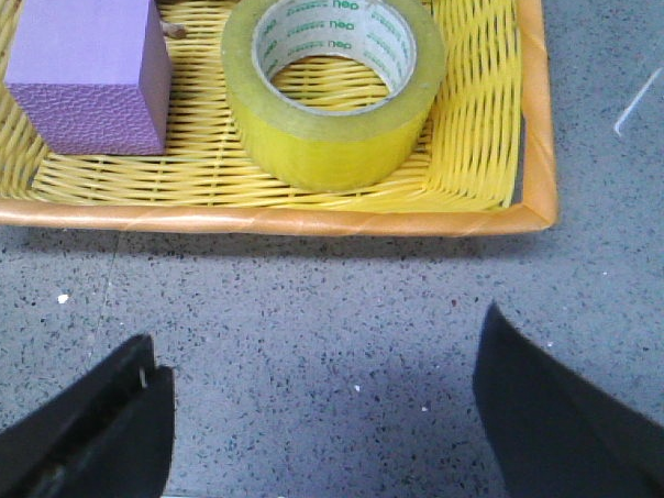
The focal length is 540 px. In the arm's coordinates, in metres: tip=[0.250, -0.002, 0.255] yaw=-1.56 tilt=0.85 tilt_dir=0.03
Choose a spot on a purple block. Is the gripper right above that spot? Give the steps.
Purple block: pixel (88, 72)
Going straight down, the gripper lands at: (329, 445)
Offset right in the picture ≈ -0.104 m
Offset up in the picture ≈ 0.150 m
Picture right, in the arm's axes = (cos(yaw), sin(yaw)) = (cos(-1.56), sin(-1.56)) = (0.011, -1.000)
Picture up, in the arm's axes = (-sin(yaw), cos(yaw)) = (1.000, 0.011)
Move = offset right × picture right + offset up × picture up = -0.104 × (0.011, -1.000) + 0.150 × (1.000, 0.011) = (0.149, 0.106) m
Target = tip + move = (0.250, -0.002) + (0.149, 0.106) = (0.399, 0.104) m
Distance to move = √(0.149² + 0.106²) = 0.183 m
Lined up (within 0.02 m)? 0.183 ≥ 0.02, so no
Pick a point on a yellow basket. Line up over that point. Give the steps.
Yellow basket: pixel (452, 189)
Going straight down, the gripper lands at: (329, 445)
Offset right in the picture ≈ 0.065 m
Offset up in the picture ≈ 0.115 m
Picture right, in the arm's axes = (cos(yaw), sin(yaw)) = (cos(-1.56), sin(-1.56)) = (0.011, -1.000)
Picture up, in the arm's axes = (-sin(yaw), cos(yaw)) = (1.000, 0.011)
Move = offset right × picture right + offset up × picture up = 0.065 × (0.011, -1.000) + 0.115 × (1.000, 0.011) = (0.116, -0.064) m
Target = tip + move = (0.250, -0.002) + (0.116, -0.064) = (0.366, -0.066) m
Distance to move = √(0.116² + (-0.064)²) = 0.132 m
Lined up before the move (within 0.02 m)? 0.132 ≥ 0.02, so no
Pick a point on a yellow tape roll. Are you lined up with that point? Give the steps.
Yellow tape roll: pixel (354, 14)
Going straight down, the gripper lands at: (329, 445)
Offset right in the picture ≈ 0.020 m
Offset up in the picture ≈ 0.215 m
Picture right, in the arm's axes = (cos(yaw), sin(yaw)) = (cos(-1.56), sin(-1.56)) = (0.011, -1.000)
Picture up, in the arm's axes = (-sin(yaw), cos(yaw)) = (1.000, 0.011)
Move = offset right × picture right + offset up × picture up = 0.020 × (0.011, -1.000) + 0.215 × (1.000, 0.011) = (0.215, -0.018) m
Target = tip + move = (0.250, -0.002) + (0.215, -0.018) = (0.465, -0.020) m
Distance to move = √(0.215² + (-0.018)²) = 0.216 m
Lined up (within 0.02 m)? 0.216 ≥ 0.02, so no
